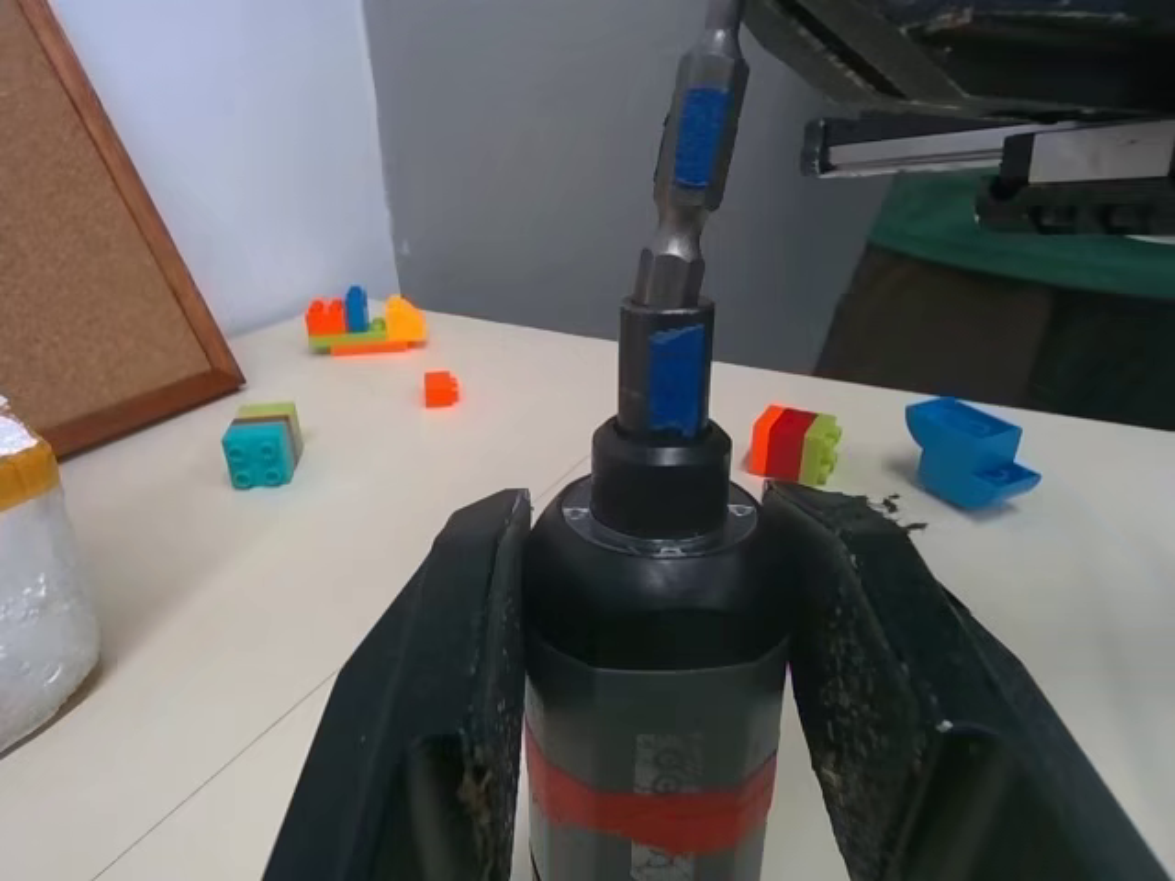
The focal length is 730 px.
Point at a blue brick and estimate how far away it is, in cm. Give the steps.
Position in the image: (259, 448)
Edge pixels: (255, 422), (262, 486)
Apparent size = √((262 - 255)² + (486 - 422)²) = 64 px
True size ≈ 3.6 cm
Distance from the camera = focal length × true size / apparent size = 730 × 3.6 / 64 = 41.1 cm
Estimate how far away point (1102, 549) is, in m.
0.330
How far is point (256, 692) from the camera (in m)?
0.266
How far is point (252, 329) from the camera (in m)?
0.695
